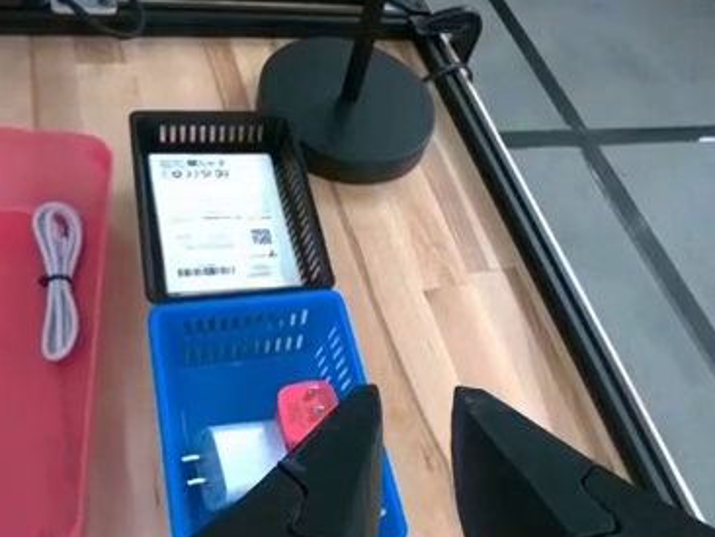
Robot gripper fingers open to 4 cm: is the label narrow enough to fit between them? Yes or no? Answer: no
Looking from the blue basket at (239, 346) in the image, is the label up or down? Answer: up
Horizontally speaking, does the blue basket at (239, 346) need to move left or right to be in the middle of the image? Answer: right
